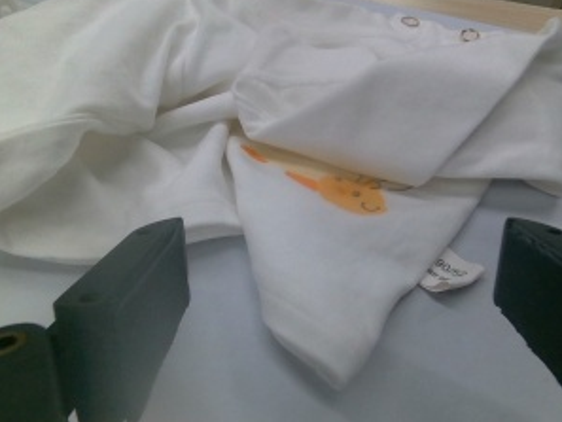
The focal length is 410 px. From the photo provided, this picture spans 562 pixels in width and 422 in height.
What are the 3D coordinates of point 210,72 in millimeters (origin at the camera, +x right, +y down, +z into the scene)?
(-36, -71, 215)

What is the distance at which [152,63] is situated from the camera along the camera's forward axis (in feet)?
0.686

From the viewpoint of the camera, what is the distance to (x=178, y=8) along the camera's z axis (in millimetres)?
235

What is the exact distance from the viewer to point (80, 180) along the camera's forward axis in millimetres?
213

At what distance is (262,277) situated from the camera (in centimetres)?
15.8

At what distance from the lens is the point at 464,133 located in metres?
0.178

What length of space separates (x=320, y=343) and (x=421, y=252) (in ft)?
0.183

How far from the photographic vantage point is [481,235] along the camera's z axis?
0.541 ft

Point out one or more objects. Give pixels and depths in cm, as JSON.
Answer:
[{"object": "white shirt", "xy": [351, 299], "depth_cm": 15.2}]

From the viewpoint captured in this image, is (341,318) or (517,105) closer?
(341,318)

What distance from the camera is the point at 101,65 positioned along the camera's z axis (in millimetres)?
192

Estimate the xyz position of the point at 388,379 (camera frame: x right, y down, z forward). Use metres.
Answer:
(0.036, 0.056, 0.135)

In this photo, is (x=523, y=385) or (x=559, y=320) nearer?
(x=559, y=320)

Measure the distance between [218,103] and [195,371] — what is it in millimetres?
131

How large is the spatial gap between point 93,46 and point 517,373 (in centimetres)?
22.3

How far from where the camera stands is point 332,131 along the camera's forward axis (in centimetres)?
18.8

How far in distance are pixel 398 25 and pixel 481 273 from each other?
0.622 feet

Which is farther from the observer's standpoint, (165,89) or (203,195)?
(165,89)
